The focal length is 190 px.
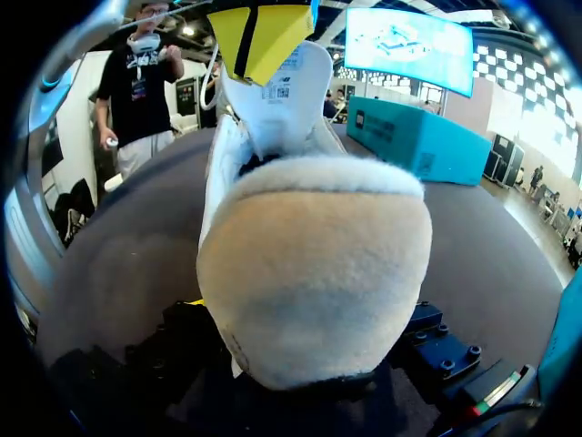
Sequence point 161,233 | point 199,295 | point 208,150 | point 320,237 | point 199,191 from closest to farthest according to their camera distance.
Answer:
point 320,237
point 199,295
point 161,233
point 199,191
point 208,150

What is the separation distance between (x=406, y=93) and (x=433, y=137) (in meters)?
4.635

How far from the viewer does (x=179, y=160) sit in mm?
376

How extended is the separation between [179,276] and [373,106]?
515 mm

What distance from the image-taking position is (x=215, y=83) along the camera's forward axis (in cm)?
220.3

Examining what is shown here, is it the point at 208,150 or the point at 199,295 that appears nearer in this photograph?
the point at 199,295

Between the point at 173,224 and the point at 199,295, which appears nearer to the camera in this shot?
the point at 199,295

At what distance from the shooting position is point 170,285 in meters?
0.133

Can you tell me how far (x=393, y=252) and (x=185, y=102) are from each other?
5238mm

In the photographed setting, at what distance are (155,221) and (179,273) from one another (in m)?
0.109

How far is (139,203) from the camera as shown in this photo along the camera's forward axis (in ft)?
0.757

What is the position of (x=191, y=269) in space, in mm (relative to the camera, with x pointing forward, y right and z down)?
(149, -102, 42)

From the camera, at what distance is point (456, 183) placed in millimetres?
350

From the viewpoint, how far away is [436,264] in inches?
6.44

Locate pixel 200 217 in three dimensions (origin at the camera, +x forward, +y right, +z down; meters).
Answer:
(0.209, -0.125, -0.008)

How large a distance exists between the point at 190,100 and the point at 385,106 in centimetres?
493.4

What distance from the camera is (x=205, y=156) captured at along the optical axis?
390mm

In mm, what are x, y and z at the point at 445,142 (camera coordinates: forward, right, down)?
(278, 281, -162)

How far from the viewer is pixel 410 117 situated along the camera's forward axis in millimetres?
278

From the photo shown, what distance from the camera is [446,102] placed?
0.928m

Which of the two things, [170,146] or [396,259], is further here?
[170,146]

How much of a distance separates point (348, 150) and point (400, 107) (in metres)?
0.171

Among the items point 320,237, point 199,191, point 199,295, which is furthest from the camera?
point 199,191
